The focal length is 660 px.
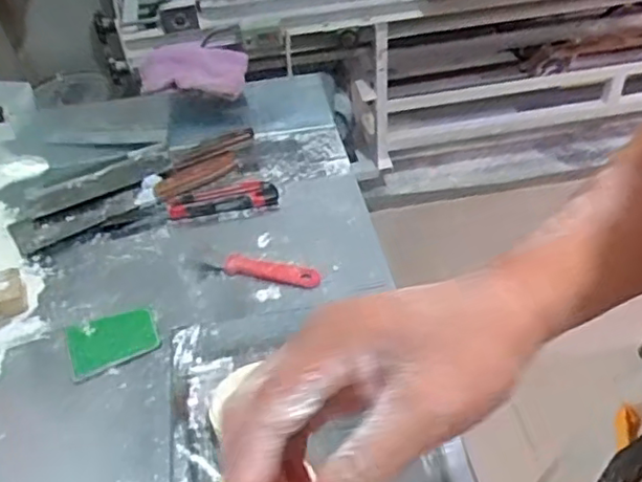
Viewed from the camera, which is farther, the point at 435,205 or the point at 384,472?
the point at 435,205

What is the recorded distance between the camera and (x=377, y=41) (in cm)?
192.2

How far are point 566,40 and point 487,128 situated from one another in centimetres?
53.7

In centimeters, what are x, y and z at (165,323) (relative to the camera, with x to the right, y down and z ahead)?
(-17.7, 9.4, 76.2)

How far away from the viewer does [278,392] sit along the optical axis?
263 mm

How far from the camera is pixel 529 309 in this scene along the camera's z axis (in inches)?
11.39

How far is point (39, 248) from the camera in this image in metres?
0.85

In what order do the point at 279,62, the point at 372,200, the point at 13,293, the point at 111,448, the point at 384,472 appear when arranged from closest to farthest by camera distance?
the point at 384,472 → the point at 111,448 → the point at 13,293 → the point at 279,62 → the point at 372,200

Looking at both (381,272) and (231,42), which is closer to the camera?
(381,272)

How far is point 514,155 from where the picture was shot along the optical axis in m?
2.54

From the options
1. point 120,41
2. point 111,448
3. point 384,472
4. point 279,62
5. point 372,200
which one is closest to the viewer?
point 384,472

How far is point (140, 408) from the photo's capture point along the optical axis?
2.253 ft

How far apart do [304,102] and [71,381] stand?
21.84 inches

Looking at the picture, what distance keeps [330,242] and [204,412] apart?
0.28 metres

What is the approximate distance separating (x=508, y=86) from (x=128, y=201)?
1728mm

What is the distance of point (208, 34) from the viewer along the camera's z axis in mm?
1752

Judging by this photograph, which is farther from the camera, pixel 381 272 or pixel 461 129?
pixel 461 129

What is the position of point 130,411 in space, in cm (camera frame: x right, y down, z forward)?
(-19.6, 17.5, 68.6)

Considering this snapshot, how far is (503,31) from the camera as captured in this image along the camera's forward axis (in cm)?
247.0

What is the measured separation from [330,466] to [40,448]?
49.3 centimetres

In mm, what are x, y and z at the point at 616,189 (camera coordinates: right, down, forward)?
(148, -26, 328)

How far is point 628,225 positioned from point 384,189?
2.01 meters

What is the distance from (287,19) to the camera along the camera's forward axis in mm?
1776
